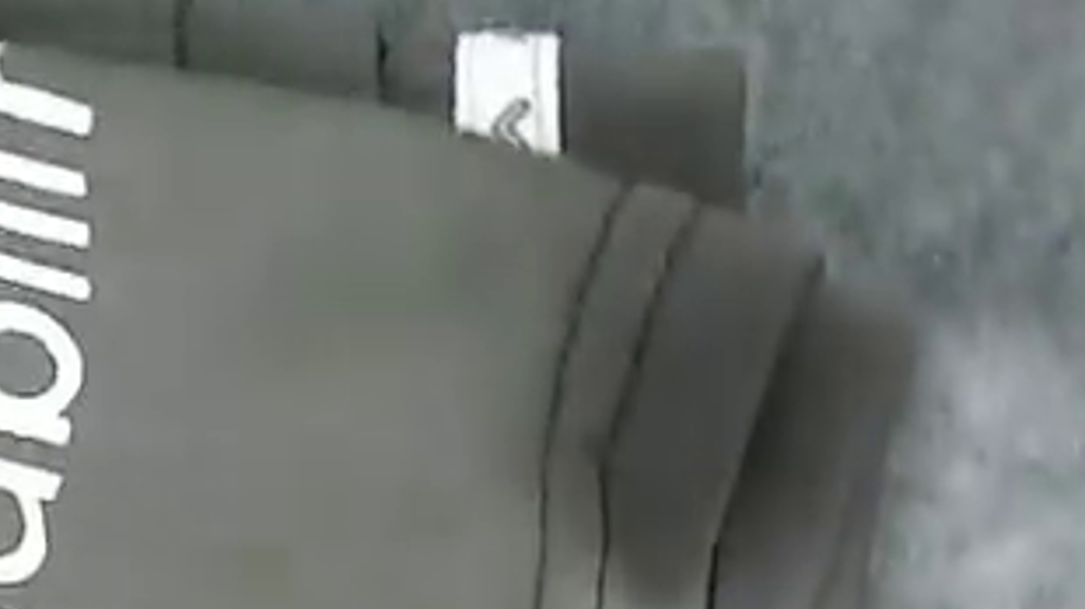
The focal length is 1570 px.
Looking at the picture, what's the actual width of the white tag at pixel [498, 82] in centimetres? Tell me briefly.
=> Close to 1.2 cm.
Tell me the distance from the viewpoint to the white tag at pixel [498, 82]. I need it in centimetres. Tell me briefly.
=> Around 16.8 cm.
